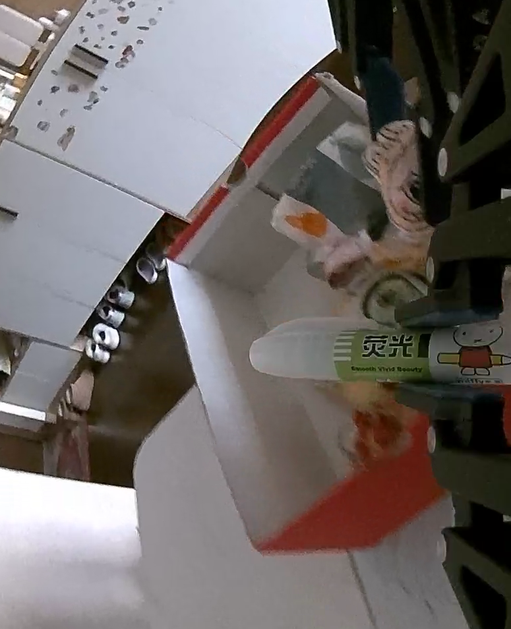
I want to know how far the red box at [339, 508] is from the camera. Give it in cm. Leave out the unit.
24.1
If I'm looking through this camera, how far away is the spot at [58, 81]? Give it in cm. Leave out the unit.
155.2
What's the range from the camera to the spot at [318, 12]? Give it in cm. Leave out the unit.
157.4
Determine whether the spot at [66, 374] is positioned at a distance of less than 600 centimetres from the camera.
Yep.
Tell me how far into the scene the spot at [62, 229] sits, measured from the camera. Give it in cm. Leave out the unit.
202.1
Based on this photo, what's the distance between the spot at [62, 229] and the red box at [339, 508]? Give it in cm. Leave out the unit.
204.7
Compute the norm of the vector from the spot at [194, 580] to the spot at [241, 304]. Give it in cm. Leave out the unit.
27.8
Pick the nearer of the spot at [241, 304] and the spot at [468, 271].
spot at [468, 271]
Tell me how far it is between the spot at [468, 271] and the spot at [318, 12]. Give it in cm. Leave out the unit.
187.2
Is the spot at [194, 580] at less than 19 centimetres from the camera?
Nope.
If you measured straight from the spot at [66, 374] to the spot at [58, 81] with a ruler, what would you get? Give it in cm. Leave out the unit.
170.8
